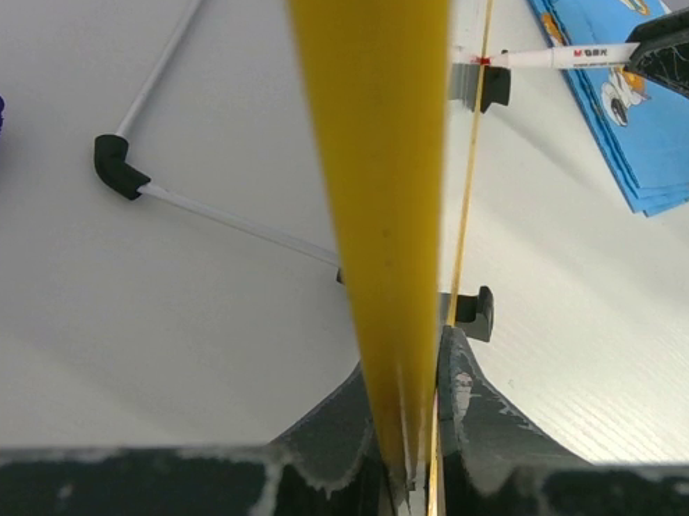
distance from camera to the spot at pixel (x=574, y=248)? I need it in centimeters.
34.9

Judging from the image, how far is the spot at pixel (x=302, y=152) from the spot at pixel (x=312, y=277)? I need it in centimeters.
6.2

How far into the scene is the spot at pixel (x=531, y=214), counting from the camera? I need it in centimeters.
34.1

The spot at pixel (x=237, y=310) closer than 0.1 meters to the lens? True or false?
False

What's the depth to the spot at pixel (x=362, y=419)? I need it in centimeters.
8.8

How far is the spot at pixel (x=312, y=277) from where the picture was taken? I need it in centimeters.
25.8

